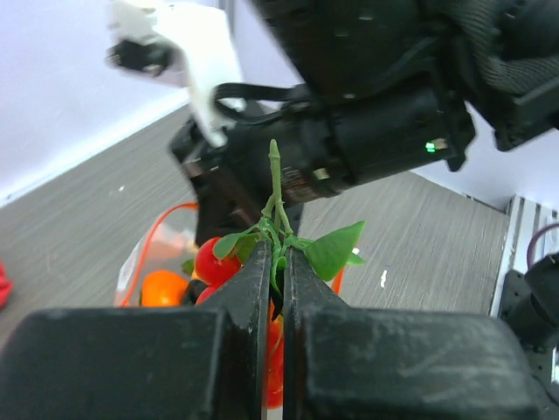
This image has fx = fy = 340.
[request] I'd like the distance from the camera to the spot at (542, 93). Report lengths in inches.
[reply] ~5.1 inches.
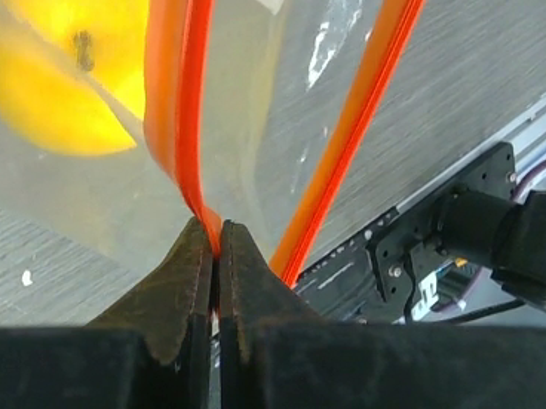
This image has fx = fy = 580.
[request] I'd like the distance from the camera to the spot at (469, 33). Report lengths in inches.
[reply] ~20.5 inches.
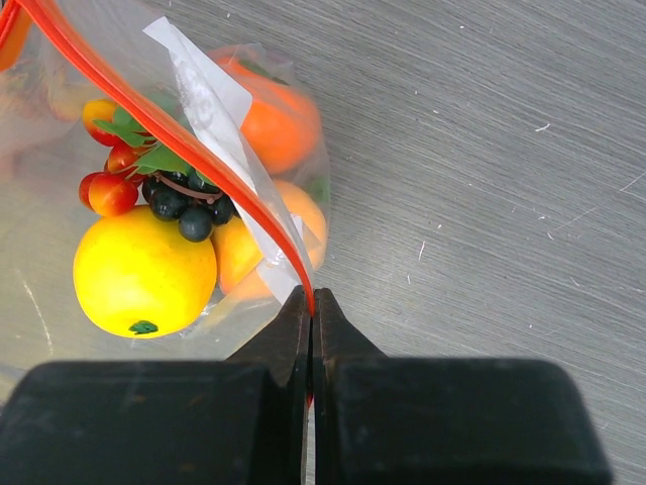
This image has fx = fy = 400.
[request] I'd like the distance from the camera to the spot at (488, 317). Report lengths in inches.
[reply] ~13.6 inches.
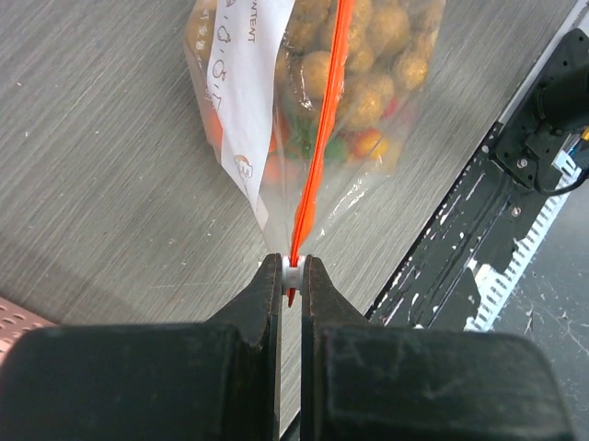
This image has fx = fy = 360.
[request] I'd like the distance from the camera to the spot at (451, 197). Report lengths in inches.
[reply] ~15.5 inches.
